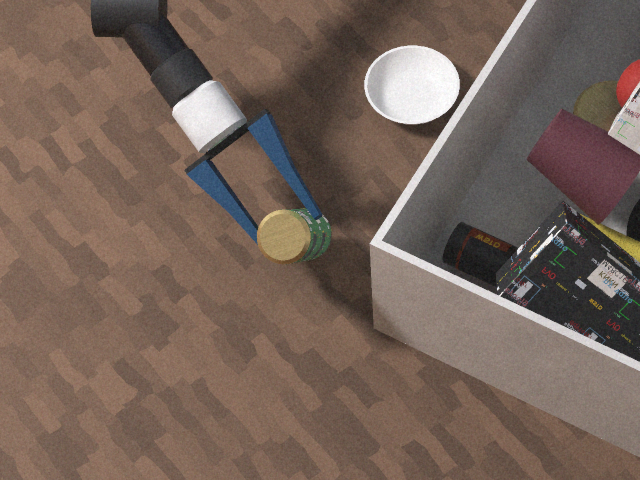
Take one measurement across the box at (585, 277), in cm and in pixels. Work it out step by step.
True span ≈ 9.6 cm
Endpoints: (564, 325), (605, 236)
Span in pixels = √((605 − 564)² + (325 − 236)²) = 98 px
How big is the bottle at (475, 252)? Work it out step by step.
True span ≈ 6.0 cm
Endpoints: (449, 240), (502, 265)
Span in pixels = √((502 − 449)² + (265 − 240)²) = 59 px
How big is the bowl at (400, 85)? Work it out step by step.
True span ≈ 10.2 cm
Endpoints: (364, 85), (459, 85)
Span in pixels = 459 − 364 = 95 px
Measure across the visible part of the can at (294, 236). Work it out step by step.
True span ≈ 5.1 cm
Endpoints: (294, 209), (294, 262)
Span in pixels = 262 − 209 = 53 px
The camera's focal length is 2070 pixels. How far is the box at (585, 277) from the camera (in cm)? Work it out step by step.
Depth = focal length × true span / span in pixels = 2070 × 9.6 / 98 = 202.8 cm
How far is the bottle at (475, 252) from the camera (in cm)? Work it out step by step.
Depth = focal length × true span / span in pixels = 2070 × 6.0 / 59 = 210.5 cm
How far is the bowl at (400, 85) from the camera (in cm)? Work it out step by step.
Depth = focal length × true span / span in pixels = 2070 × 10.2 / 95 = 222.3 cm
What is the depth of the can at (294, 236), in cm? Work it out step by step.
Depth = focal length × true span / span in pixels = 2070 × 5.1 / 53 = 199.2 cm
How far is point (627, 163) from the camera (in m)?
2.042
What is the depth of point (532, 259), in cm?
195.9
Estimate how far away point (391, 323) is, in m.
2.077
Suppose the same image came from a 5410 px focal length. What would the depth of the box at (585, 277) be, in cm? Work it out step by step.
Depth = focal length × true span / span in pixels = 5410 × 9.6 / 98 = 530.0 cm
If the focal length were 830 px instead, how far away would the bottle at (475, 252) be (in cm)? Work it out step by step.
Depth = focal length × true span / span in pixels = 830 × 6.0 / 59 = 84.4 cm
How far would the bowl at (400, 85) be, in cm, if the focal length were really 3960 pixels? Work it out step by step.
Depth = focal length × true span / span in pixels = 3960 × 10.2 / 95 = 425.2 cm
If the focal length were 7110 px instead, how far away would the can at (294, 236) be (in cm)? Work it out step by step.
Depth = focal length × true span / span in pixels = 7110 × 5.1 / 53 = 684.2 cm
